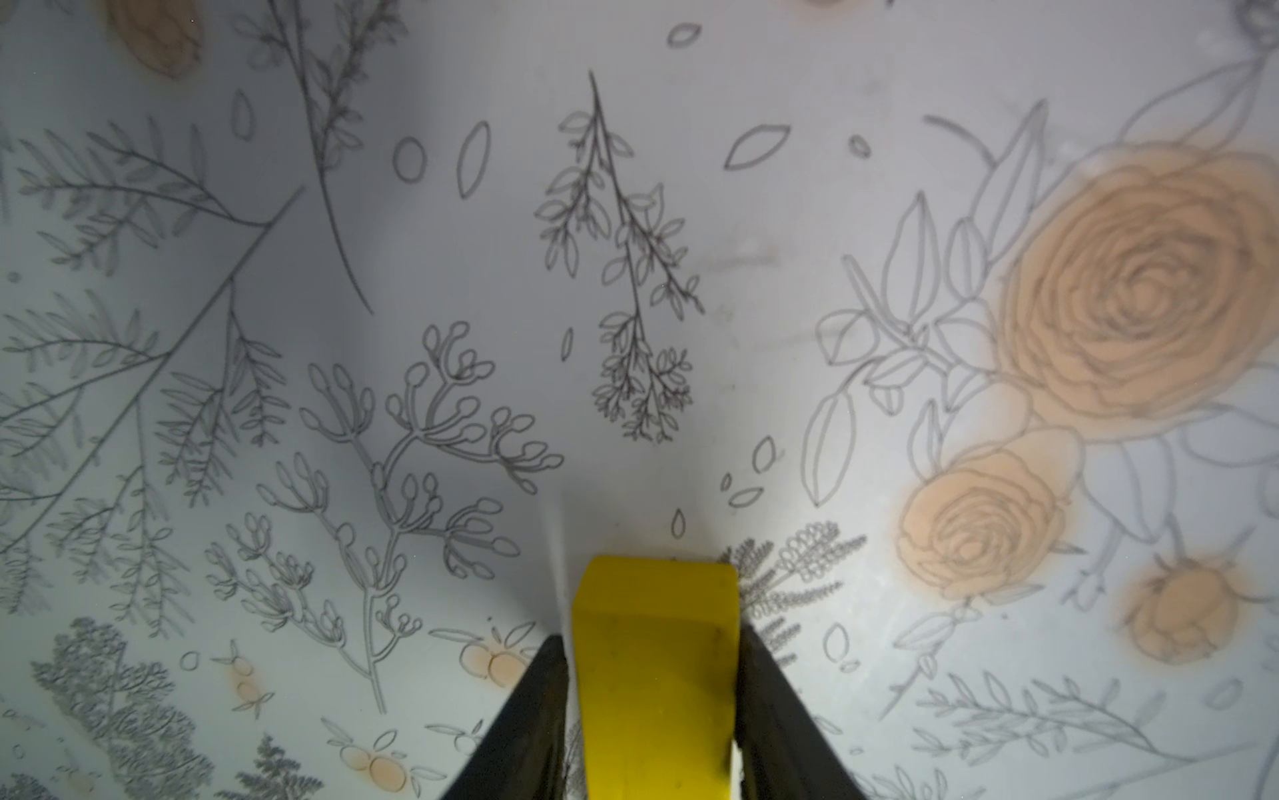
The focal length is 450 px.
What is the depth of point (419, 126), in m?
0.074
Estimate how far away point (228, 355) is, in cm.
9.3
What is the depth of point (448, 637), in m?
0.108
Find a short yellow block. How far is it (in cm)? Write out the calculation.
Location: (655, 612)
Edges: (577, 678), (735, 678)
Span in pixels = 735 - 577 = 158 px
True span ≈ 3.0 cm
Distance = focal length * true span / span in pixels = 450 * 3.0 / 158 = 8.5 cm
